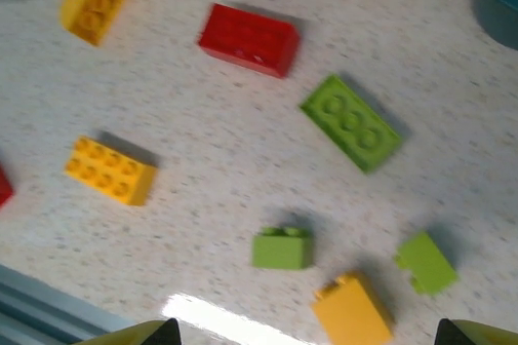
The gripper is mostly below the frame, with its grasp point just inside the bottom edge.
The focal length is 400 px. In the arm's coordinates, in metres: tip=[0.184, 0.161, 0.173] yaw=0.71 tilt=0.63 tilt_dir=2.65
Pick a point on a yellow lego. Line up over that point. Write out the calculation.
Yellow lego: pixel (352, 315)
Spot straight below the gripper: (371, 280)
Offset right in the image ≈ -0.009 m
Offset up in the image ≈ -0.018 m
Image right, in the arm's axes = (cos(yaw), sin(yaw)) = (cos(0.71), sin(0.71)) = (0.758, 0.652)
Image up, in the arm's axes = (-sin(yaw), cos(yaw)) = (-0.652, 0.758)
Move = offset right * image right + offset up * image up = -0.009 * (0.758, 0.652) + (-0.018) * (-0.652, 0.758) = (0.005, -0.020) m
Target = tip + move = (0.184, 0.161) + (0.005, -0.020) = (0.189, 0.141) m
Distance to move = sqrt(0.005^2 + (-0.020)^2) = 0.021 m
Lined up before moving (within 0.02 m)? 0.021 >= 0.02, so no
